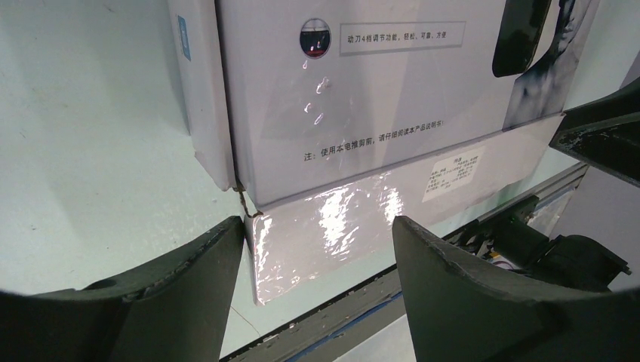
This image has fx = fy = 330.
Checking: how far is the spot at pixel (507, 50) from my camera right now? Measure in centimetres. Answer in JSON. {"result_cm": 15.6}
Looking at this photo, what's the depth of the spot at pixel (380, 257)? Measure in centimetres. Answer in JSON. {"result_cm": 36.7}
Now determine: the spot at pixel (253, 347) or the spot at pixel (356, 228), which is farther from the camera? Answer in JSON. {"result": "spot at pixel (253, 347)"}
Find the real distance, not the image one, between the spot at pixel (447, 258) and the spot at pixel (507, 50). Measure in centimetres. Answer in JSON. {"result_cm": 12.1}
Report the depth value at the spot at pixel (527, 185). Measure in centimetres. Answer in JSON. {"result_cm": 52.4}
